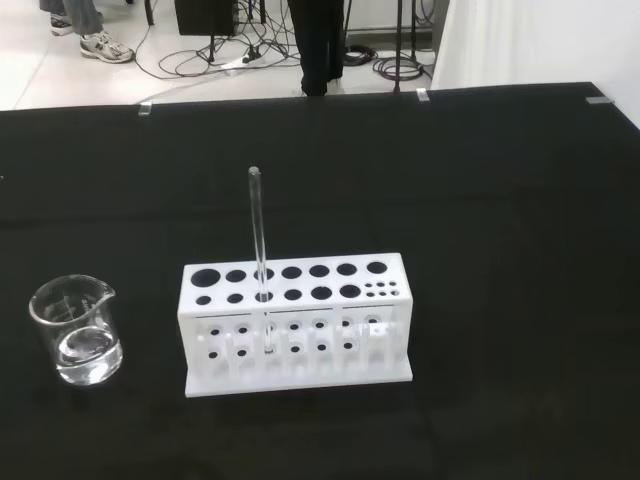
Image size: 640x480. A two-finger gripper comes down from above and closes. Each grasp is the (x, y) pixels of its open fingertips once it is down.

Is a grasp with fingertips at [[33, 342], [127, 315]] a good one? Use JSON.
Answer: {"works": true}

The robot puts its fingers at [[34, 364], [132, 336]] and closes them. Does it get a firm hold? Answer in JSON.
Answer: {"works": false, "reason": "slips"}

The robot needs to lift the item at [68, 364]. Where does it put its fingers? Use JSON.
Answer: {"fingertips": [[30, 336], [124, 301]]}

